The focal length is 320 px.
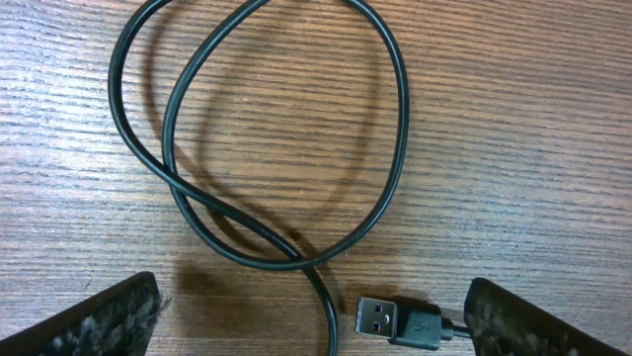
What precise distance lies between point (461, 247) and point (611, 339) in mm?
76

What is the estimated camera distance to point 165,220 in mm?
106

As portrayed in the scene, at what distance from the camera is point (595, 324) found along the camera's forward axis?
127 mm

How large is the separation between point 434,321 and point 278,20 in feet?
0.385

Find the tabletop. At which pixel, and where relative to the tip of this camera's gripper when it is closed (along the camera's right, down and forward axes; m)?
(513,99), offset (0.075, -0.063, 0.024)

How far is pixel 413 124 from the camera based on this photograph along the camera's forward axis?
4.53 inches

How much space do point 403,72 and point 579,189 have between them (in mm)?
84

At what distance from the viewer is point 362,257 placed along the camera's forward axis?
0.375 ft

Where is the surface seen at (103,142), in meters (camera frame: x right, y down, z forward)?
(-0.069, -0.012, 0.103)

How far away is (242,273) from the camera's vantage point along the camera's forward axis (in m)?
0.110

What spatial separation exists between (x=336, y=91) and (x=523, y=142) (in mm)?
74

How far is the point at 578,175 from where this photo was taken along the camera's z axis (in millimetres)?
123

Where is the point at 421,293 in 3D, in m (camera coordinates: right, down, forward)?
(0.039, 0.042, 0.118)

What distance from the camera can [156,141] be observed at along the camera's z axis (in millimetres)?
105

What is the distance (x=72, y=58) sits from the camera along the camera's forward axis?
10.1 centimetres
